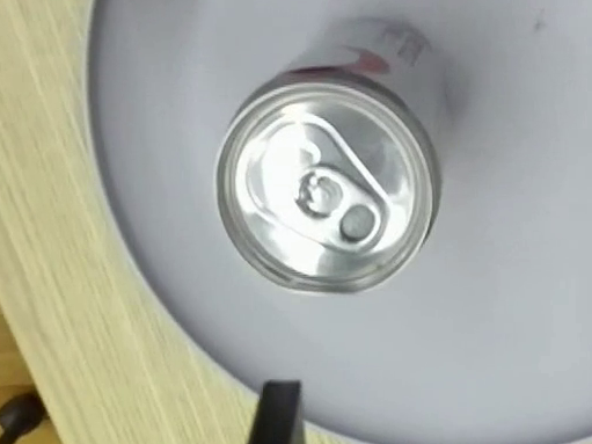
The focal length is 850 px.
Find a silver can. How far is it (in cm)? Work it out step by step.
Location: (326, 168)
Edge pixels: (222, 146), (436, 162)
Span in the image = √((436 − 222)² + (162 − 146)²) = 215 px
True span ≈ 5.2 cm
Depth = focal length × true span / span in the image = 850 × 5.2 / 215 = 20.6 cm
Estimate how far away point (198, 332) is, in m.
0.335
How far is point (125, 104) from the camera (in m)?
0.300
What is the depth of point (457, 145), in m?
0.304
